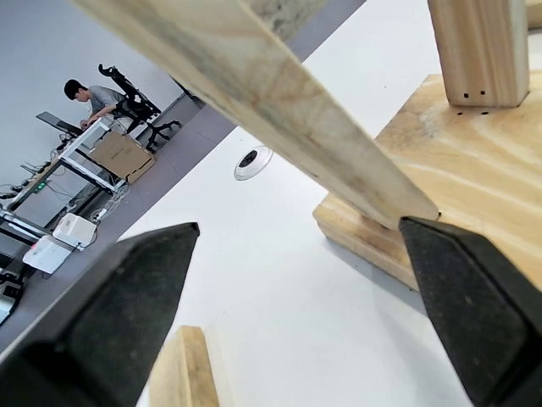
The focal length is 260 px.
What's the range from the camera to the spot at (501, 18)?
Approximately 12.2 cm.

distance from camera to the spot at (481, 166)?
Approximately 14.2 cm.

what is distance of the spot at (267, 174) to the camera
Approximately 31.9 cm.

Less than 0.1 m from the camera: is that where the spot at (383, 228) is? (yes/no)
No.

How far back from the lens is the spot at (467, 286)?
Approximately 6.1 cm.

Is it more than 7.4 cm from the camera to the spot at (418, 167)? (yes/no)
Yes.

